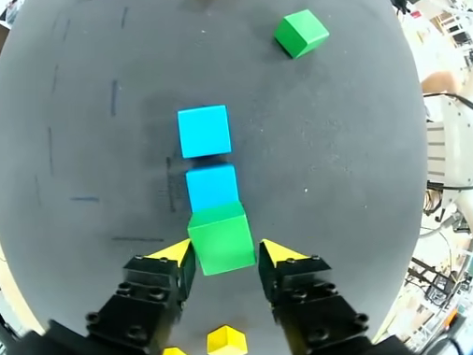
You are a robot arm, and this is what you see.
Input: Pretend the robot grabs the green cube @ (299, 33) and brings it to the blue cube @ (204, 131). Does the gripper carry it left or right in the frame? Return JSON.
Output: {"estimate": "left"}
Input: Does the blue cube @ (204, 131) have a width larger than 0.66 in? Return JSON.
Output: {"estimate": true}
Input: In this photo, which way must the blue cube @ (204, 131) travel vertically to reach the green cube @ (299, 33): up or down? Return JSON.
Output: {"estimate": "up"}
